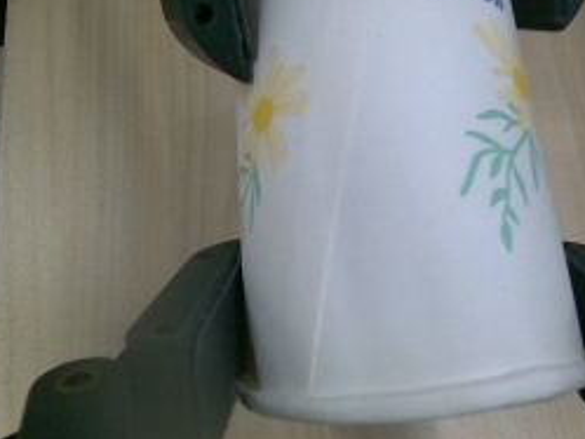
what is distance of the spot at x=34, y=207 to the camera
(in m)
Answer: about 0.160 metres
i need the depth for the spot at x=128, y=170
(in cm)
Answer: about 16.5 centimetres
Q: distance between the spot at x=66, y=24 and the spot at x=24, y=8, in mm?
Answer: about 15 millimetres
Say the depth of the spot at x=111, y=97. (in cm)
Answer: about 17.3 centimetres
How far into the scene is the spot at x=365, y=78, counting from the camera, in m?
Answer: about 0.063 metres
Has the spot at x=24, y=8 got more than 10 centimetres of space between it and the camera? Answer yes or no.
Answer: yes
